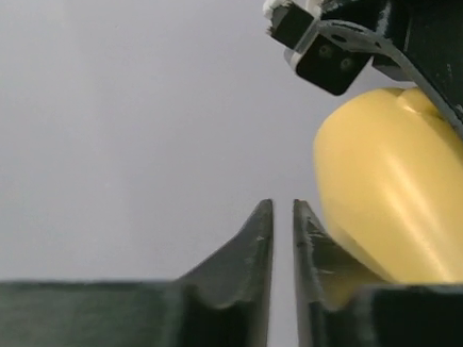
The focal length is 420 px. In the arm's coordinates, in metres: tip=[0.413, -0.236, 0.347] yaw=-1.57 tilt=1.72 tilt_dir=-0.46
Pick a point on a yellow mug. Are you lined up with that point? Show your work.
Yellow mug: at (414, 207)
Spot straight below the gripper: (361, 230)
Offset right in the image ≈ 0.019 m
Offset up in the image ≈ -0.009 m (measured in the arm's xy plane; from this camera angle, the point appears above the landing spot)
Image right, in the arm's axes = (cos(yaw), sin(yaw)) = (cos(-1.57), sin(-1.57)) = (0.001, -1.000)
Image up, in the arm's axes = (-sin(yaw), cos(yaw)) = (1.000, 0.001)
Move = offset right · image right + offset up · image up = 0.019 · (0.001, -1.000) + (-0.009) · (1.000, 0.001) = (-0.009, -0.019) m
New position = tip + move = (0.413, -0.236) + (-0.009, -0.019) = (0.404, -0.255) m
Length of the move = √((-0.009)² + (-0.019)²) = 0.021 m
Lined up (within 0.02 m)? 0.021 ≥ 0.02, so no
